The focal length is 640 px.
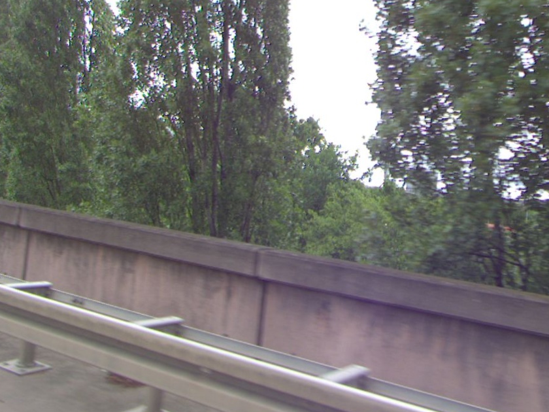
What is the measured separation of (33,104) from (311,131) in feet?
73.6

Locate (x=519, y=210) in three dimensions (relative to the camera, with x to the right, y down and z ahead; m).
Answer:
(2.71, 0.05, 6.90)

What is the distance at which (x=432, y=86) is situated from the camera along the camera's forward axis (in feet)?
20.4

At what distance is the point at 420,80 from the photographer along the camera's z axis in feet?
20.4

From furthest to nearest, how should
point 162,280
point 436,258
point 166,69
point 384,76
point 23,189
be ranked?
point 23,189 → point 166,69 → point 384,76 → point 436,258 → point 162,280

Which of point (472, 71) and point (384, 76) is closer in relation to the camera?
point (472, 71)

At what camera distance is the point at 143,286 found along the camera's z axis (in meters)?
5.60

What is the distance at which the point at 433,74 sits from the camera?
6255 millimetres

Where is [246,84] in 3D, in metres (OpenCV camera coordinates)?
(-0.59, -2.52, 14.10)

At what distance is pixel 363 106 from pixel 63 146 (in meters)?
19.7

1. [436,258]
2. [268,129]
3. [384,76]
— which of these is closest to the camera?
[436,258]

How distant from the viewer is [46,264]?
6.49 meters

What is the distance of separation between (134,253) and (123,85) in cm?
973

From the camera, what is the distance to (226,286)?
5.00 metres

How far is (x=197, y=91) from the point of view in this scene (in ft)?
53.9

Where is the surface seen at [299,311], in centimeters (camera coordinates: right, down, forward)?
(18, 72, 459)

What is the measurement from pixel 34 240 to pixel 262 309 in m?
2.87

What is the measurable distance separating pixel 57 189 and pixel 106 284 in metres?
20.5

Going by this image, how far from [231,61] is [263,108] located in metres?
2.17

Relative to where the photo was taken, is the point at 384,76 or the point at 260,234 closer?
the point at 384,76

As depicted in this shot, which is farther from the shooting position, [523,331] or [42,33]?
[42,33]

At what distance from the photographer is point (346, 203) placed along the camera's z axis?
101 feet

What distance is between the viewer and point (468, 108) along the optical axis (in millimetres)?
4988
